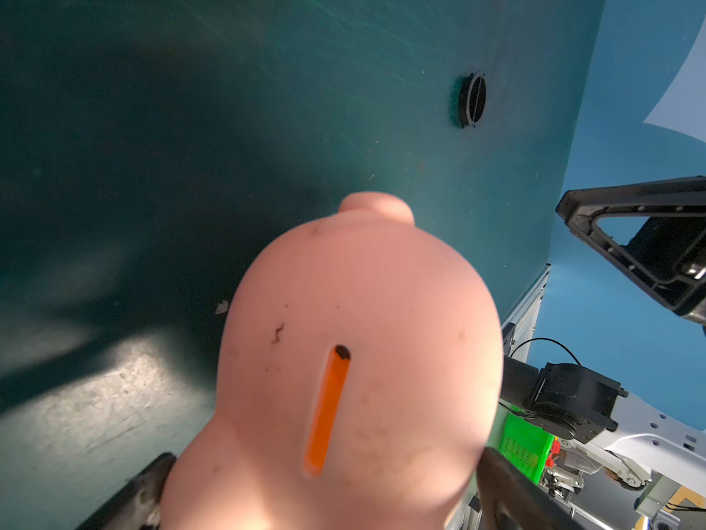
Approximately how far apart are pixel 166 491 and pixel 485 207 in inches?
12.95

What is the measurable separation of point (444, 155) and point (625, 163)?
17.67 inches

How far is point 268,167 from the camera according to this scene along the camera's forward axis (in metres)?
0.13

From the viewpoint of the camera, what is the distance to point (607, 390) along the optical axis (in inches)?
16.02

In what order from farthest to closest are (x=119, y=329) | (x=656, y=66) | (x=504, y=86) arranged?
1. (x=656, y=66)
2. (x=504, y=86)
3. (x=119, y=329)

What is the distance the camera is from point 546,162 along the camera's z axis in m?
0.43

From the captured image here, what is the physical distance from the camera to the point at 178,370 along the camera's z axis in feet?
0.39

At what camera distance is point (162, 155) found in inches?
3.79

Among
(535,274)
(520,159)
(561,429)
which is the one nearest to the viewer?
(520,159)

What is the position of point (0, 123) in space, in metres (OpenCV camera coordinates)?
(-0.090, -0.034, 0.068)

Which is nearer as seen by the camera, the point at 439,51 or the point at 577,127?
the point at 439,51

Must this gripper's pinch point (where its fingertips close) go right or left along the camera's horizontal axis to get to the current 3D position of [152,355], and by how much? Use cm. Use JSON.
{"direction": "left", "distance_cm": 7.1}

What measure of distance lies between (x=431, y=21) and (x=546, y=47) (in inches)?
8.46

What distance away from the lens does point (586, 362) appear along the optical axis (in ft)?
2.34

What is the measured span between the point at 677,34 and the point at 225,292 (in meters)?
0.62

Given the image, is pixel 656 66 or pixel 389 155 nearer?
pixel 389 155

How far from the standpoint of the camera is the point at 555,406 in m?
0.42

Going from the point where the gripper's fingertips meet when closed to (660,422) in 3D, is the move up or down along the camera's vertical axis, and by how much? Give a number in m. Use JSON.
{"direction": "down", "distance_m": 0.122}

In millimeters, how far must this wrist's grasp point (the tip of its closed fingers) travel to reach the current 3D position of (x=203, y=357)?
69

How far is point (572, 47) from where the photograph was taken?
0.38 metres

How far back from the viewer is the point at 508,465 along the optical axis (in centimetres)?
8.4

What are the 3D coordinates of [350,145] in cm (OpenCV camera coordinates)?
(-0.2, -5.9, 15.9)

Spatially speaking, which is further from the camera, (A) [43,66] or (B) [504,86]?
(B) [504,86]

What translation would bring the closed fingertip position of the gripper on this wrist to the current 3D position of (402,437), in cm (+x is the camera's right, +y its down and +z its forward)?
(2.1, -1.2, -1.6)

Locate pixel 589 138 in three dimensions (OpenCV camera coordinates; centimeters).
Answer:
(36.9, -18.6, 51.1)
